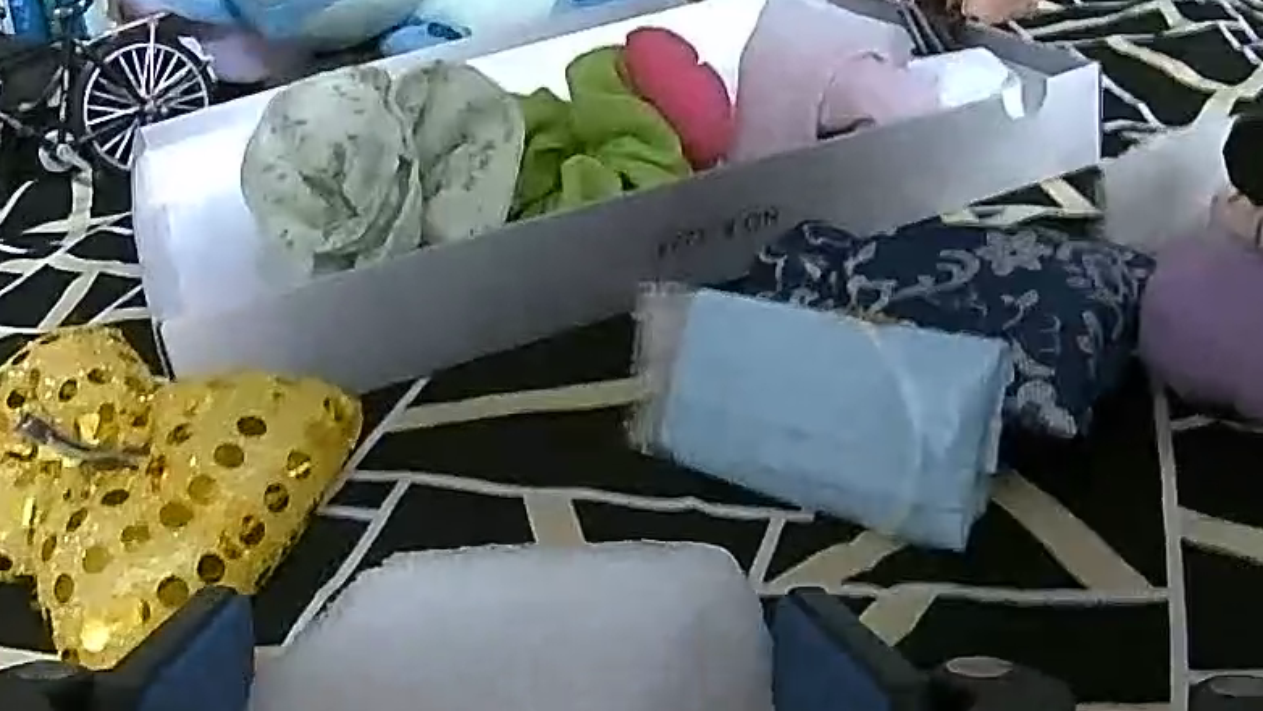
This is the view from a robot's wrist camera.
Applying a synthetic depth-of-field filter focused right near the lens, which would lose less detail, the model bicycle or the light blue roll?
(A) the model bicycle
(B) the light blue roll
B
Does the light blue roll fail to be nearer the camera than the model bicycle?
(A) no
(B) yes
A
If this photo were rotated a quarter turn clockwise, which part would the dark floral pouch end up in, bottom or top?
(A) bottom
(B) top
A
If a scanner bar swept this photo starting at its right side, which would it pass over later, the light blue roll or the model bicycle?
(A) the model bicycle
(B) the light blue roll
A
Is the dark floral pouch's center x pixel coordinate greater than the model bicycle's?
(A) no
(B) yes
B
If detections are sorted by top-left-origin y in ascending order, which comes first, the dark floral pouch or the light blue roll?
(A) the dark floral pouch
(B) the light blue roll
A
